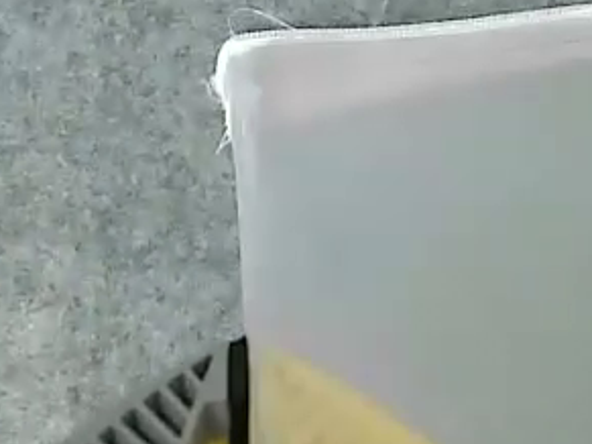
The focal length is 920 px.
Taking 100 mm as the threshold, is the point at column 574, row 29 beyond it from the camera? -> Yes
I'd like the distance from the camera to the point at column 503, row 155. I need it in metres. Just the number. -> 0.197
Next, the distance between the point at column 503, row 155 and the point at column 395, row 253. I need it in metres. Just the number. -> 0.032
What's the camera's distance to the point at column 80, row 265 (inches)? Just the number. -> 10.4
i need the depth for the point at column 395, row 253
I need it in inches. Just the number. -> 7.6
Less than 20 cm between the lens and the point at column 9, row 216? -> No
